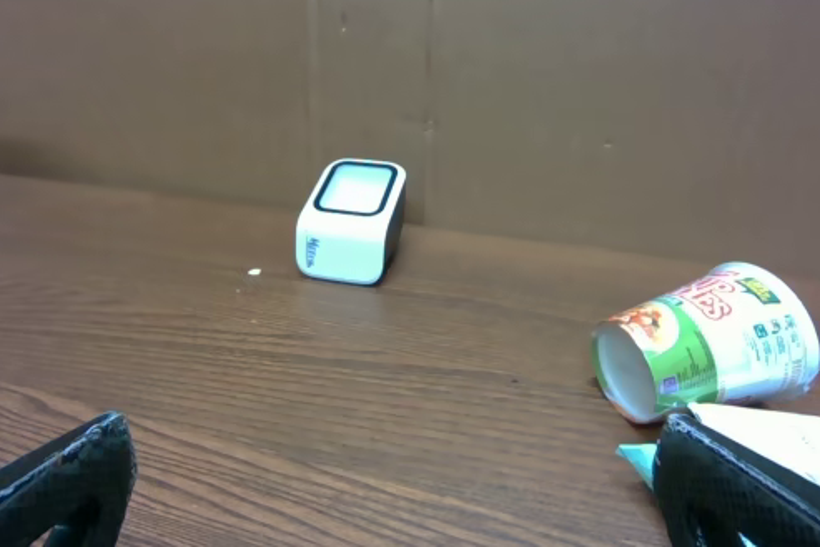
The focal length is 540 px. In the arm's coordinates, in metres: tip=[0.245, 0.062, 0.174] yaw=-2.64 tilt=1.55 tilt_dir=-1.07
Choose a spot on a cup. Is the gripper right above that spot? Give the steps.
Cup: pixel (716, 344)
Spot straight below the gripper: below the image
Gap right in the image ≈ 0.198 m
Gap up in the image ≈ 0.201 m
Image right, in the arm's axes = (cos(yaw), sin(yaw)) = (cos(-2.64), sin(-2.64)) = (-0.877, -0.481)
Image up, in the arm's axes = (-sin(yaw), cos(yaw)) = (0.481, -0.877)
Move = gap right * image right + gap up * image up = 0.198 * (-0.877, -0.481) + 0.201 * (0.481, -0.877) = (-0.077, -0.272) m
New position = tip + move = (0.245, 0.062) + (-0.077, -0.272) = (0.168, -0.210) m
Length of the move = sqrt((-0.077)^2 + (-0.272)^2) = 0.283 m
Lined up (within 0.02 m)? 0.283 >= 0.02, so no
